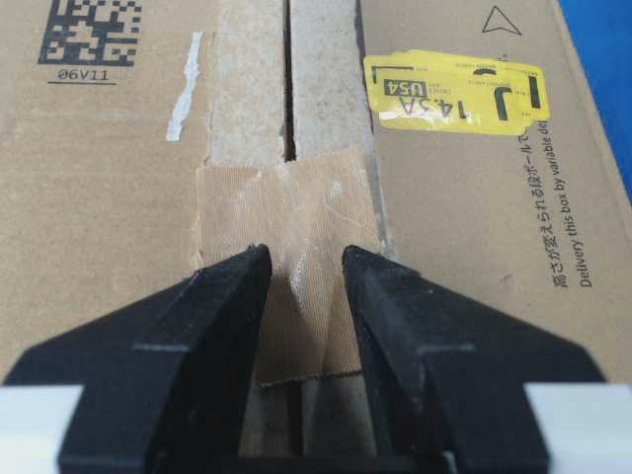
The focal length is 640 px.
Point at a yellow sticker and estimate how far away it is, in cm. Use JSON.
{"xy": [499, 98], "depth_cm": 21.0}
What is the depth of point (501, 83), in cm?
21.3
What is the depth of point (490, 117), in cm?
20.6
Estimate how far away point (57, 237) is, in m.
0.174
